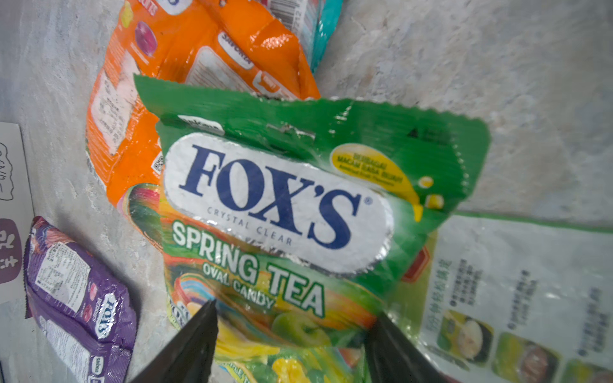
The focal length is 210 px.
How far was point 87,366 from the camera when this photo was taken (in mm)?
212

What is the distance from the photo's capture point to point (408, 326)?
0.097m

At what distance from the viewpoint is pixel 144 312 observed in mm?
197

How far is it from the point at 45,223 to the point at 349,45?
0.346 meters

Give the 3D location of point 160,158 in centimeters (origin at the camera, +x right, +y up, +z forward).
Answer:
(-7.7, 1.8, 12.5)

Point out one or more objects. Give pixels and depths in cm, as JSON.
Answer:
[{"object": "green pouch", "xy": [282, 199], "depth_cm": 7.9}]

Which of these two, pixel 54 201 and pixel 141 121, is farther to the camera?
pixel 54 201

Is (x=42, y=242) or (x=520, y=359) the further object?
(x=42, y=242)

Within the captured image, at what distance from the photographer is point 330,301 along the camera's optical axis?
2.98 inches

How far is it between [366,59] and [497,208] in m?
0.086

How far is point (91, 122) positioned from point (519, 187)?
0.784ft

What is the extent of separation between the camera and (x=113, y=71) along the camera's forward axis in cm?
12.8

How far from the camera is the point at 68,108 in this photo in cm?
24.1

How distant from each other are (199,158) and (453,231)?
0.114 meters

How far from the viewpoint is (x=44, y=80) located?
0.262 m

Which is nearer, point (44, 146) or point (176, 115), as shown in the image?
point (176, 115)

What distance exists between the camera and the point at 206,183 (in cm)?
8.9

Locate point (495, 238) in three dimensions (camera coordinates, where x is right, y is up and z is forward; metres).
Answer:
(0.086, -0.019, 0.091)
